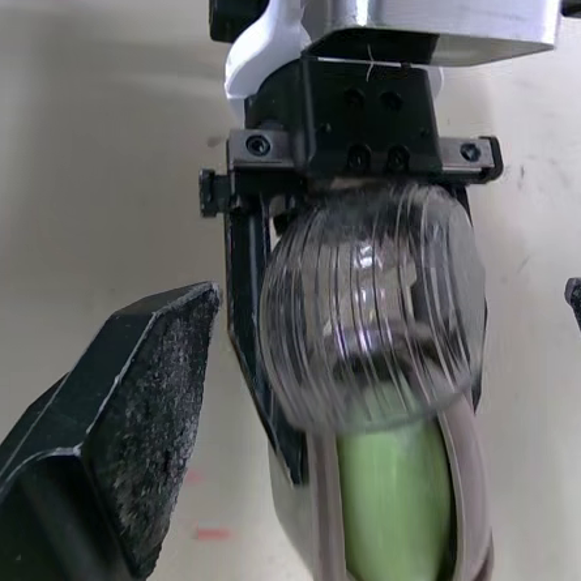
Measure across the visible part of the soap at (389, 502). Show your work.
Actual size ~ 2.1 cm
Opposite edges: (343, 506), (450, 499)
Size in the image = sqrt((450 - 343)**2 + (506 - 499)**2) = 107 px
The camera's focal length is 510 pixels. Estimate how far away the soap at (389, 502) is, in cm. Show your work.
Distance = focal length * actual size / size in the image = 510 * 2.1 / 107 = 10.0 cm
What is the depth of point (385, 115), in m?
0.118
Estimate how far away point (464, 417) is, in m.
0.104
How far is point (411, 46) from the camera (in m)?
0.100
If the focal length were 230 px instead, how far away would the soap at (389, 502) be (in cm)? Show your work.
Distance = focal length * actual size / size in the image = 230 * 2.1 / 107 = 4.5 cm
